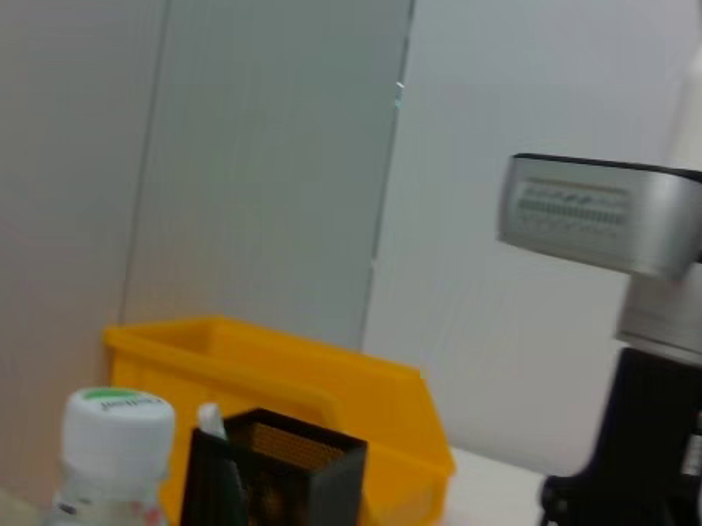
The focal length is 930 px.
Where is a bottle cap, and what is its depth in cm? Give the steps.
Pixel: (117, 433)
Endpoints: (64, 428), (172, 440)
Size in the image = √((172 − 64)² + (440 − 428)²) = 109 px
True size ≈ 3.1 cm
Distance from the camera = focal length × true size / size in the image = 930 × 3.1 / 109 = 26.4 cm
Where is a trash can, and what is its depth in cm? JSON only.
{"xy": [347, 382], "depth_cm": 70.2}
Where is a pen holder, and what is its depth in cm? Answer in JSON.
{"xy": [276, 474], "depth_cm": 46.9}
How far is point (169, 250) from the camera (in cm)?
71.9
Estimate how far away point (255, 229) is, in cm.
81.5
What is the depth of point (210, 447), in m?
0.487
